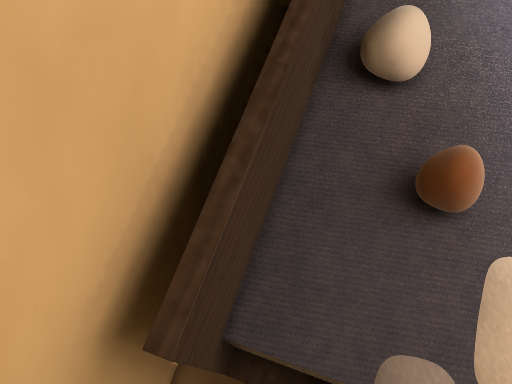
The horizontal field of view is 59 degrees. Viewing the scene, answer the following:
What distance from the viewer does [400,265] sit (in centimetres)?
119.5

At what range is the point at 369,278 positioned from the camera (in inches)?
46.80

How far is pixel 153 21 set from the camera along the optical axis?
84.4 cm

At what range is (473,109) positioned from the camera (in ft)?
4.466

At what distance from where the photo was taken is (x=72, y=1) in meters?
0.633

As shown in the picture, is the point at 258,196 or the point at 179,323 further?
the point at 258,196

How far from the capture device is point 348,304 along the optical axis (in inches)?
45.95

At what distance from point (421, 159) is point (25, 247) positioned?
1050 millimetres

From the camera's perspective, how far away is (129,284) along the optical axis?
1057 millimetres

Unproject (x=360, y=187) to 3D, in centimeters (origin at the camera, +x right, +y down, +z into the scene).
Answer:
(29.7, -1.3, 129.5)

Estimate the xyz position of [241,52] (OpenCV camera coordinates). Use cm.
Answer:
(-4.3, -41.2, 134.6)

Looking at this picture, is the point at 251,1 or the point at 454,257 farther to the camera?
the point at 251,1

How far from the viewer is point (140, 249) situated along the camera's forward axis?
106.1cm

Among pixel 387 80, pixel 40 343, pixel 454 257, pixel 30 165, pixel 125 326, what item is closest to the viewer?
pixel 30 165

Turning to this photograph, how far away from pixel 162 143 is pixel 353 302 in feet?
2.039

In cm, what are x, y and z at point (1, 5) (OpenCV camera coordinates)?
(-29.4, -21.6, 52.7)

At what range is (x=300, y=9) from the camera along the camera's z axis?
112.5cm

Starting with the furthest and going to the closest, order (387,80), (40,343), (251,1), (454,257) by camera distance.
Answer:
(387,80) → (251,1) → (454,257) → (40,343)

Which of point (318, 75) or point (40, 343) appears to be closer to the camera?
point (40, 343)

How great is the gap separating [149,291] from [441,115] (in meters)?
0.981

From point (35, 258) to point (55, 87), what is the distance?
0.266 meters

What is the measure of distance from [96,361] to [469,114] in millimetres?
1209

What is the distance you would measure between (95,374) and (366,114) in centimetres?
101.9
